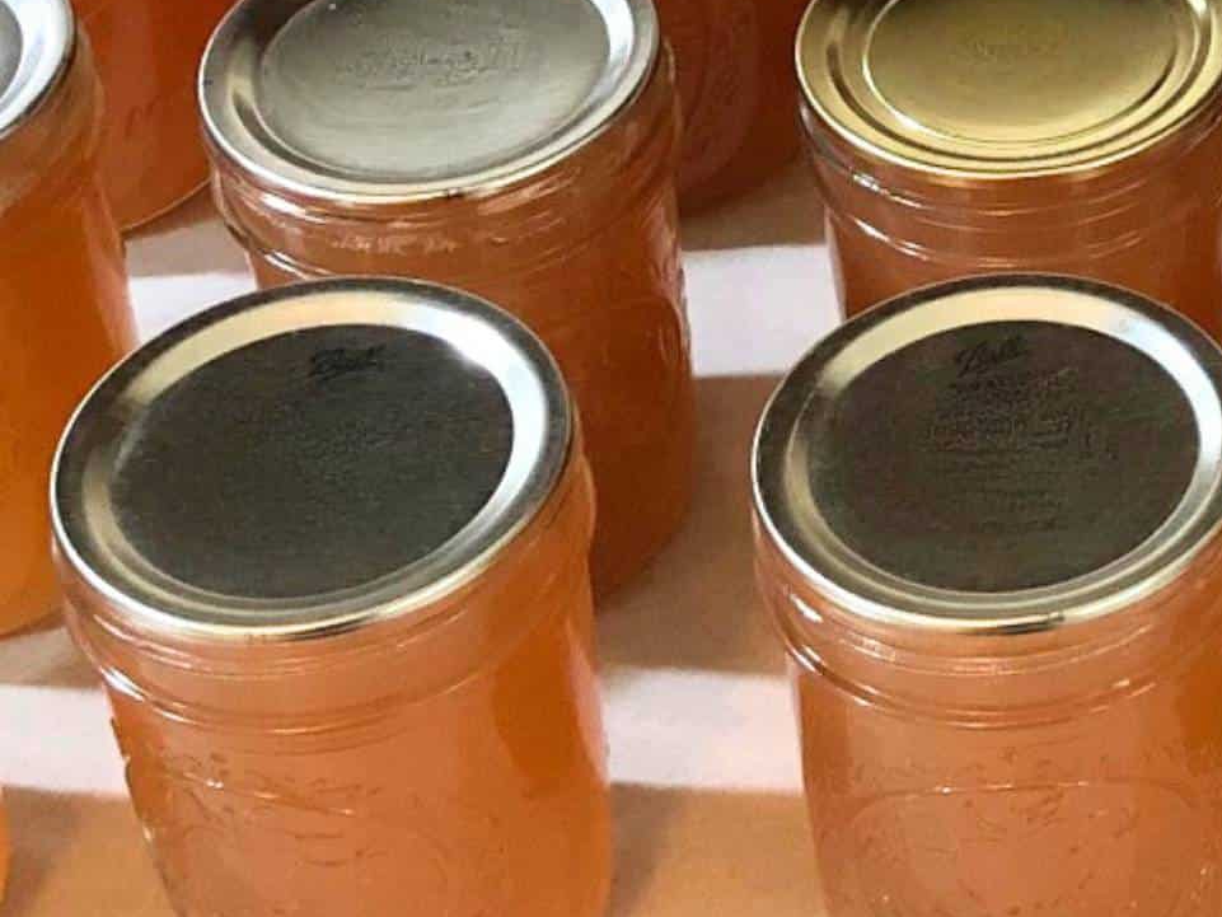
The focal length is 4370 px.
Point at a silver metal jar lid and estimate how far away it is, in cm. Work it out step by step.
Location: (308, 462)
Endpoints: (56, 525), (565, 393)
Span in pixels = sqrt((565 - 56)^2 + (525 - 393)^2) = 526 px
True span ≈ 6.9 cm
Depth = focal length * true span / span in pixels = 4370 * 6.9 / 526 = 57.3 cm
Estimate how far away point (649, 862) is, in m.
0.619
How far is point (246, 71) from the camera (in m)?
0.646
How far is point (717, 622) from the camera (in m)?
0.651
